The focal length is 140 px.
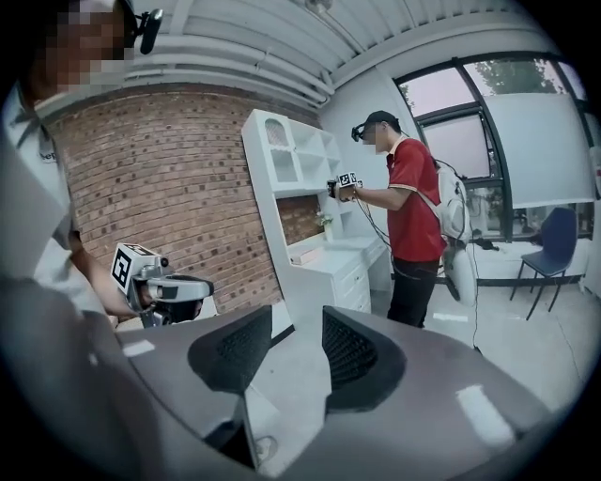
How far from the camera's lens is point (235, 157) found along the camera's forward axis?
1.004m

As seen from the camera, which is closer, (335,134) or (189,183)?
(189,183)

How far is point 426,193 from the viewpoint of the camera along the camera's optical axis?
1.457 feet

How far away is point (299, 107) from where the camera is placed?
4.857 feet

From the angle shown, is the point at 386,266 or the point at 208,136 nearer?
the point at 208,136

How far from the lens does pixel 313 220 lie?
1.550 metres

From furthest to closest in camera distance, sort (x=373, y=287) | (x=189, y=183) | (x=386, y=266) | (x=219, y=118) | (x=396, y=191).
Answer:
(x=373, y=287), (x=386, y=266), (x=219, y=118), (x=189, y=183), (x=396, y=191)

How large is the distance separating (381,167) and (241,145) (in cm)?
147.8

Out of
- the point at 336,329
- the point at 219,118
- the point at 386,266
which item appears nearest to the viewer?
the point at 336,329

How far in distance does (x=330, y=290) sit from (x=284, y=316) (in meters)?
0.736

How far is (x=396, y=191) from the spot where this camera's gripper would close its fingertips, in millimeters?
615

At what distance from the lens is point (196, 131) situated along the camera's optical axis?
31.01 inches

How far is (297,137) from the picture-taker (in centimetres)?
122.3

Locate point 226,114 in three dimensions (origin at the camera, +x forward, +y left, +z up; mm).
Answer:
(923, 649, 1097)

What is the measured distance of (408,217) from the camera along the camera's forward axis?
0.511 meters

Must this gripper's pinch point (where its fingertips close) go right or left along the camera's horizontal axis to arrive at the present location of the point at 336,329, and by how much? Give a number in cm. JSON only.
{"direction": "right", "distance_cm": 3.1}

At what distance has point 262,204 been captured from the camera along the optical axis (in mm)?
1015

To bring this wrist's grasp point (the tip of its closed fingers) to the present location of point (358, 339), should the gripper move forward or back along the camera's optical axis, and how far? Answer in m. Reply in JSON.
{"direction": "back", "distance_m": 0.044}

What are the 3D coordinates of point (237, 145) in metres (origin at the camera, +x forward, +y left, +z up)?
(1.007, 0.533, 0.786)

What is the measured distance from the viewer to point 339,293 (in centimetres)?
73.4

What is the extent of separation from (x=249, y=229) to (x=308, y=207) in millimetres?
703

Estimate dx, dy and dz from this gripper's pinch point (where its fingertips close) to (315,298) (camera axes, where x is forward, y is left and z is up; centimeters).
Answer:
(74.7, -10.5, -32.5)

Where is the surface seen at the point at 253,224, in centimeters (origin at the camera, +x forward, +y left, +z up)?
(110.8, 38.3, 11.7)

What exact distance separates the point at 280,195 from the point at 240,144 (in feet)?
1.922

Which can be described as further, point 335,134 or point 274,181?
point 335,134

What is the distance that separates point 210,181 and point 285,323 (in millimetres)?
1356

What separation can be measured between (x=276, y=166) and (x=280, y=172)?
0.060 metres
